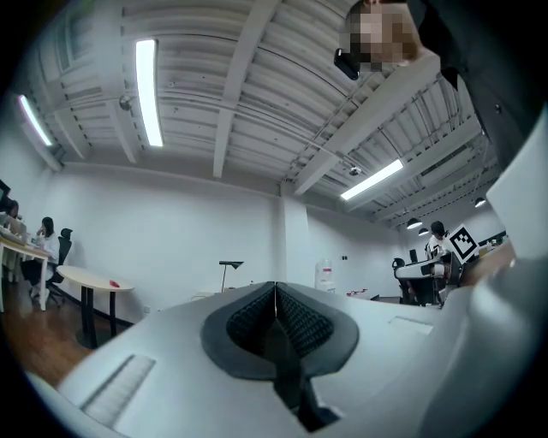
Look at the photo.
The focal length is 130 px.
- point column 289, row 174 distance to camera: 2614 mm.
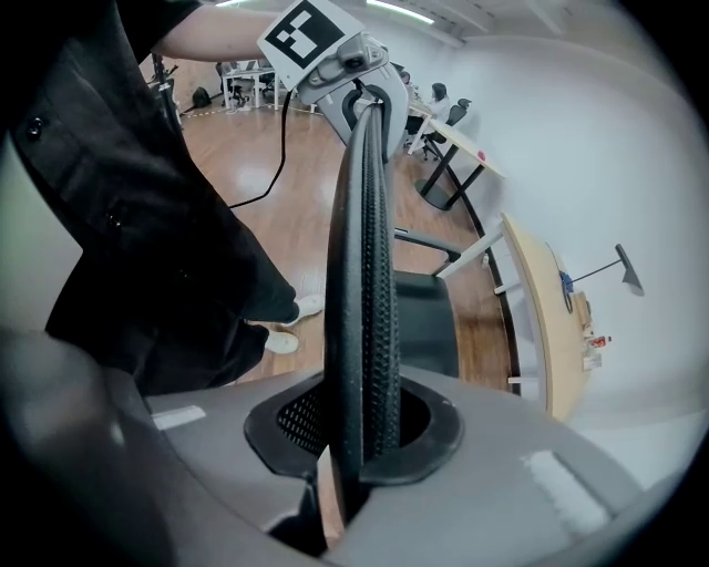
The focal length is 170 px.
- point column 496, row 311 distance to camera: 1408 mm.
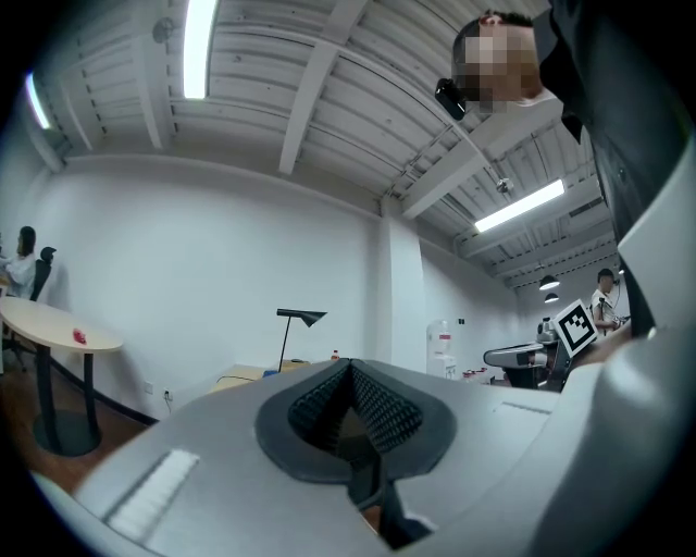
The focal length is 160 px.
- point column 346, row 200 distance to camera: 1901 mm.
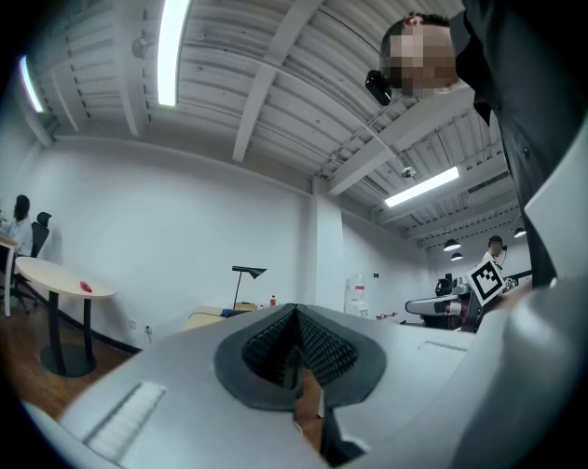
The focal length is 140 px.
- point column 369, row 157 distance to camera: 1604 mm.
